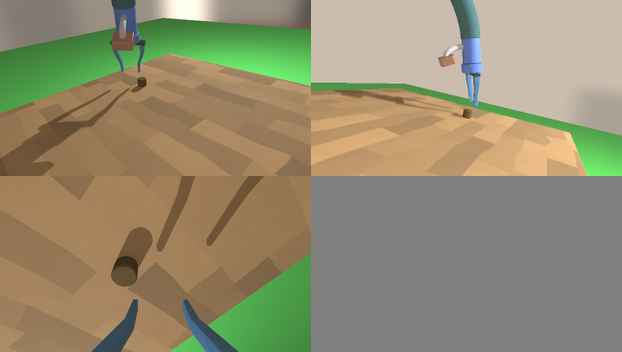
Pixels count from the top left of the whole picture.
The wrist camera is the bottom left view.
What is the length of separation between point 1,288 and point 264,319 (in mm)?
1720

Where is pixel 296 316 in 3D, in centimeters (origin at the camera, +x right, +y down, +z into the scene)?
(134.3, 49.8, 131.2)

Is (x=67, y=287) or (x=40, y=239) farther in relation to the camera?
(x=67, y=287)

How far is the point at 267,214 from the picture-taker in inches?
5.28

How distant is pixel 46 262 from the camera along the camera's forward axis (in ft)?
0.451

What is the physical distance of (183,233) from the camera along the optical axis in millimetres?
136

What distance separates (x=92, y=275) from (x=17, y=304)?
0.096m

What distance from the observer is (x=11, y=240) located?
0.410 ft

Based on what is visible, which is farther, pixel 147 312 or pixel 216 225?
pixel 147 312

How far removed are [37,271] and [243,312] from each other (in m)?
1.471

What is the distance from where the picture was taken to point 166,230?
5.23 inches

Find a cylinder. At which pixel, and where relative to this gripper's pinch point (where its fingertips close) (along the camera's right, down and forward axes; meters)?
(125, 271), offset (-0.032, -0.032, -0.005)

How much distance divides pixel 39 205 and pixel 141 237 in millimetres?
88

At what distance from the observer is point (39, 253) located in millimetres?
133

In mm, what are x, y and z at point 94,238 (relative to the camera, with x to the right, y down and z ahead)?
(-58, -24, 131)

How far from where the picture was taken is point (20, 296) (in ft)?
0.502

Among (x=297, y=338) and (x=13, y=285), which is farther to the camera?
(x=297, y=338)

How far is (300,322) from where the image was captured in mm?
1364
